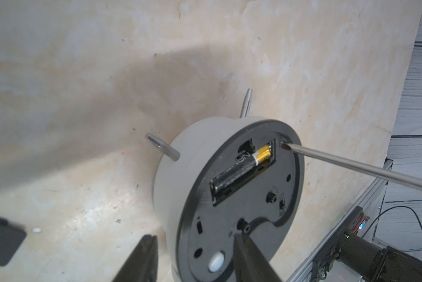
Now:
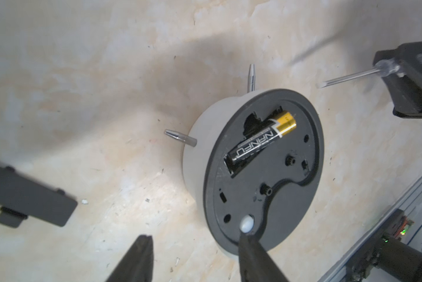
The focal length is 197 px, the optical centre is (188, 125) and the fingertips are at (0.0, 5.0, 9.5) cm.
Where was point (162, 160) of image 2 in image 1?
[137, 174]
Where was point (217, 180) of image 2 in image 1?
[199, 207]
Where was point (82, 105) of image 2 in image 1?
[31, 110]
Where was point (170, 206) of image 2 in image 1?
[146, 225]
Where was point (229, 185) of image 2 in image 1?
[208, 214]
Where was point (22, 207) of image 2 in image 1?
out of view
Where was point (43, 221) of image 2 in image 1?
out of view
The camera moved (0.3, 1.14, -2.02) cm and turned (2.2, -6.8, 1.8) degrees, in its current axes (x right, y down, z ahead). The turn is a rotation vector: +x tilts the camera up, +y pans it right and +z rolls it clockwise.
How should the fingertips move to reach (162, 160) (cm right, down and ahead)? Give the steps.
Same point in image 1: (137, 174)
Lens distortion: small
Corrected for the turn = (137, 174) rotated by (-2.2, 6.8, -1.8) degrees = (163, 182)
Disparity in y = 182 - 160 = 22 px
Pixels from centre = 182 - 125 = 57 px
Depth = (focal length * move down - pixels from centre * move ahead) / disparity = (197 * 1.14 - 57 * (-2.02)) / 22 = (224.58 - (-115.14)) / 22 = 339.72 / 22 = 15.4 cm
Right of the camera: about -2.1 cm
Down from the camera: about 2.5 cm
From the fingertips = (right, down, depth) - fingertips = (-2.1, 2.5, 15.4) - (0.0, 5.0, 9.5) = (-2.1, -2.5, 5.9) cm
Would closing now pinch that exact spot? no
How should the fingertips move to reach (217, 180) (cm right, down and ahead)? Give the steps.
Same point in image 1: (199, 207)
Lens distortion: small
Corrected for the turn = (199, 207) rotated by (-2.2, 6.8, -1.8) degrees = (226, 217)
Disparity in y = 217 - 180 = 37 px
Pixels from centre = 217 - 125 = 92 px
Depth = (focal length * move down - pixels from centre * move ahead) / disparity = (197 * 1.14 - 92 * (-2.02)) / 37 = (224.58 - (-185.84)) / 37 = 410.42 / 37 = 11.1 cm
Right of the camera: about 1.6 cm
Down from the camera: about 2.9 cm
From the fingertips = (right, down, depth) - fingertips = (1.6, 2.9, 11.1) - (0.0, 5.0, 9.5) = (1.6, -2.1, 1.6) cm
Would closing now pinch that exact spot? no
